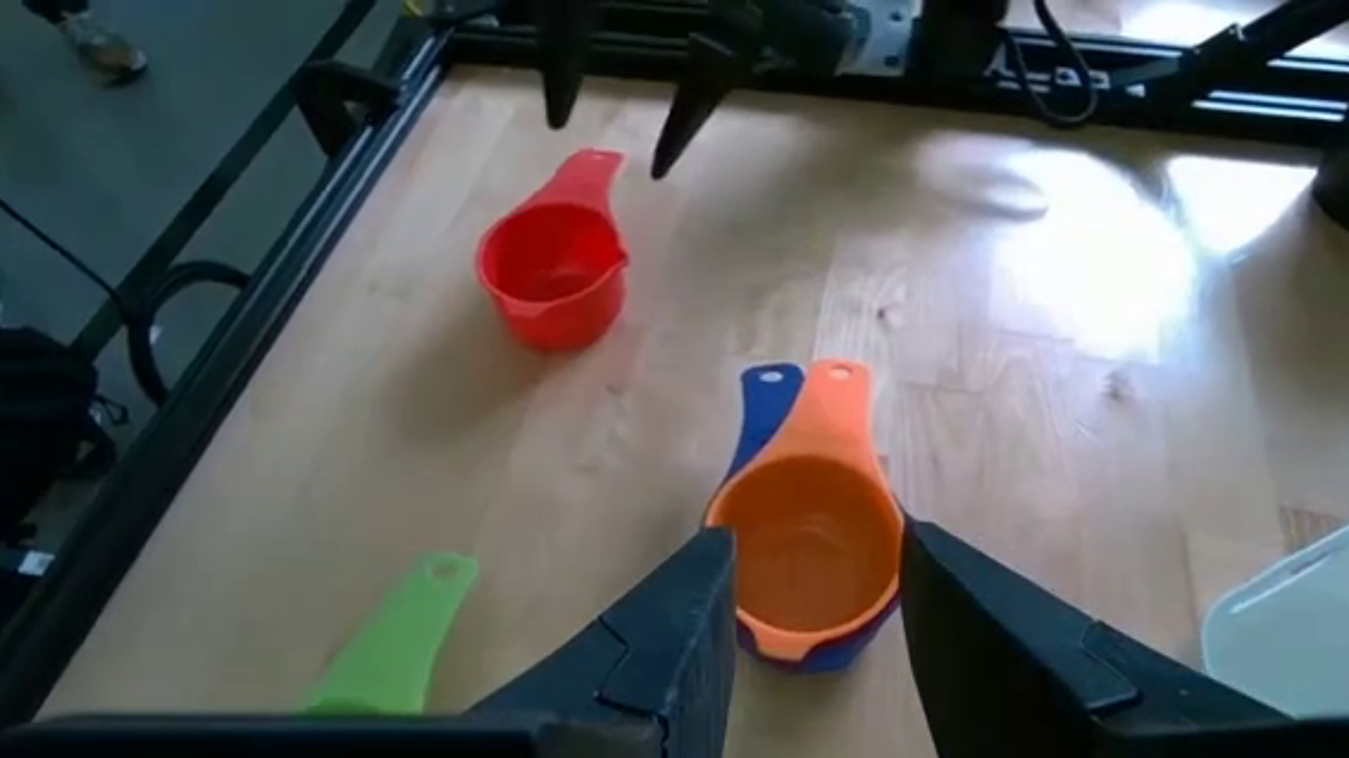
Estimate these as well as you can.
Q: If this photo were printed on thin paper and viewed from the back against a light, which side would the handle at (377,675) be on, right or left?
(A) left (B) right
A: (B)
Q: Which side of the orange cup at (806,508), right or left as the camera sees it, would you poke so that it slides farther from the handle?
(A) left (B) right
A: (A)
Q: Does the red measuring cup at (551,258) fail to be farther from the lens than the handle?
(A) no (B) yes
A: (A)
Q: If the gripper ignored the item closer to the image's bottom edge, which of the handle or the orange cup at (806,508) would it pick?
(A) the orange cup (B) the handle
A: (A)
Q: Tracing a straight line with your finger from the orange cup at (806,508) toward the red measuring cup at (551,258), do you move left or right?
(A) left (B) right
A: (A)
